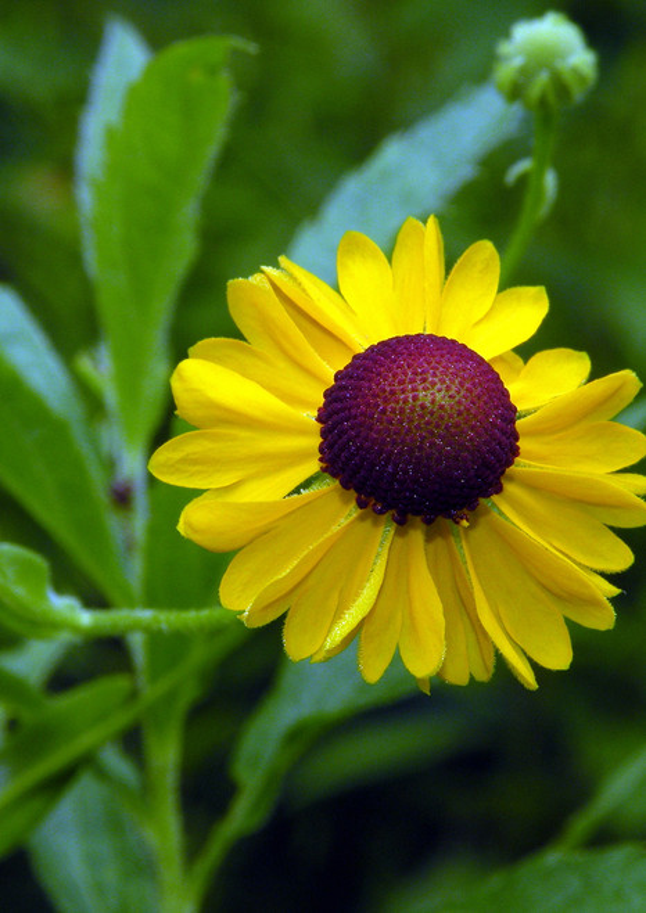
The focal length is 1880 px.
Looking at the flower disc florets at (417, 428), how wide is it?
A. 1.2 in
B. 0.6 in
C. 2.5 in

B.

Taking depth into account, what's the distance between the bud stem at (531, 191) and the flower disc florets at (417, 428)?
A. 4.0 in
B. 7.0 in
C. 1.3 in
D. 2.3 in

C.

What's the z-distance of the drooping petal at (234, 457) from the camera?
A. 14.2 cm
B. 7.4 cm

A.

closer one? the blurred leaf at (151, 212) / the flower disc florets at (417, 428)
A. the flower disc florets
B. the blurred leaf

A.

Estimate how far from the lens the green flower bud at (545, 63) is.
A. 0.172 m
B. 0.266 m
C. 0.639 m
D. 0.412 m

A.

